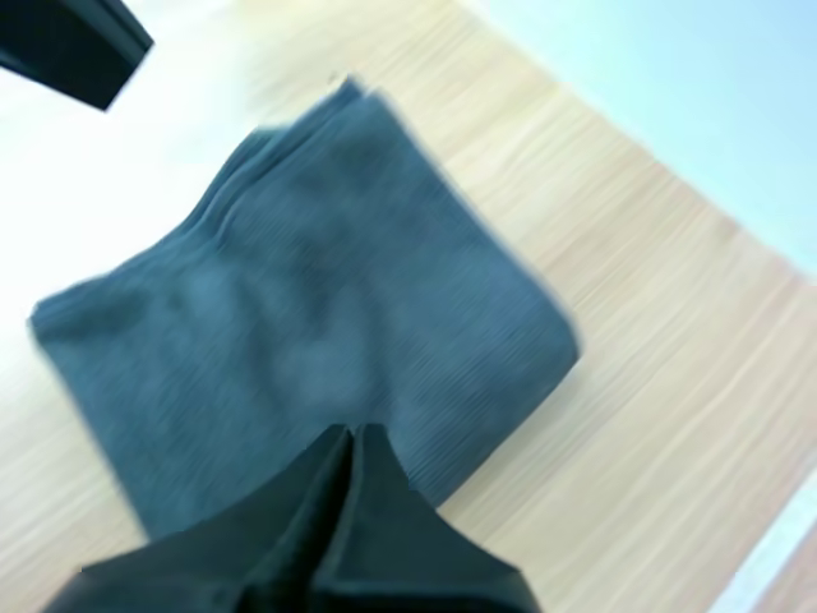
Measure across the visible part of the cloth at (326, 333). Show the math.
Actual span ≈ 20.1 cm
Opposite edges: (127, 493), (472, 217)
Apparent span = √((472 - 127)² + (493 - 217)²) = 442 px
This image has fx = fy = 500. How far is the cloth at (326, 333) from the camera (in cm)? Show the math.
Depth = focal length × actual span / apparent span = 500 × 20.1 / 442 = 22.7 cm
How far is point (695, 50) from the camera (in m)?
0.33
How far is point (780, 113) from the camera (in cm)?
30.9
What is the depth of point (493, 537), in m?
0.21
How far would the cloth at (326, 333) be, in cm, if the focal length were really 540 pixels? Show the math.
Depth = focal length × actual span / apparent span = 540 × 20.1 / 442 = 24.6 cm
